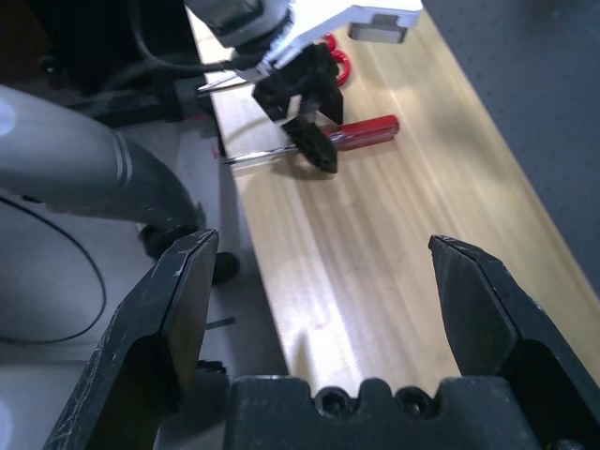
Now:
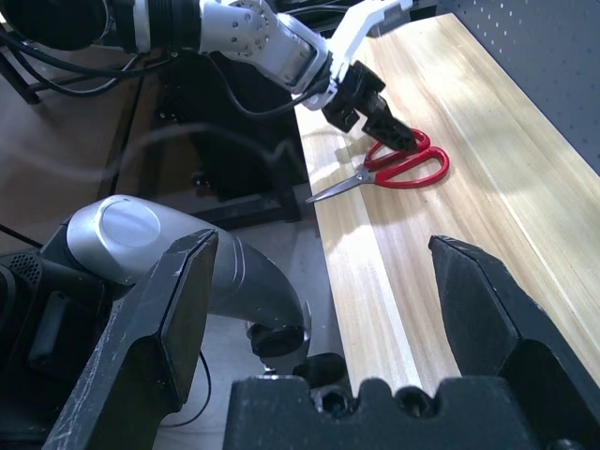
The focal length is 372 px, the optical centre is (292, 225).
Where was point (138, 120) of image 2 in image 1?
out of view
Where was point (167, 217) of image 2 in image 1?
[24, 103]
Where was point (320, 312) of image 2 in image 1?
[210, 215]
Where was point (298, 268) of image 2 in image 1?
[184, 171]
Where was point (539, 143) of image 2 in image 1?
[422, 42]
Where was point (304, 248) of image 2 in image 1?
[189, 150]
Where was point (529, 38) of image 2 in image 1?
out of view
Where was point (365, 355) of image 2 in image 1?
[267, 242]
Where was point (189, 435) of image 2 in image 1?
[81, 345]
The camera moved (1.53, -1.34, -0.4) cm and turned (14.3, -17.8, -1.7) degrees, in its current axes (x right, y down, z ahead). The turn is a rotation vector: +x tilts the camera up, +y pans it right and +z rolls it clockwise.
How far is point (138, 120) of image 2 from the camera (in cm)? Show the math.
Same point in image 1: out of view, so can't triangulate
Estimated depth ≈ 164.3 cm
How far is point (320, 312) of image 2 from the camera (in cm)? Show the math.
Same point in image 1: (210, 215)
Lens distortion: small
Without the rotation = (210, 215) rotated by (-14.3, 17.8, 1.7) degrees = (326, 309)
Disparity in x = 326 - 320 = 6 px, too small to triangulate
Estimated depth ≈ 97.2 cm
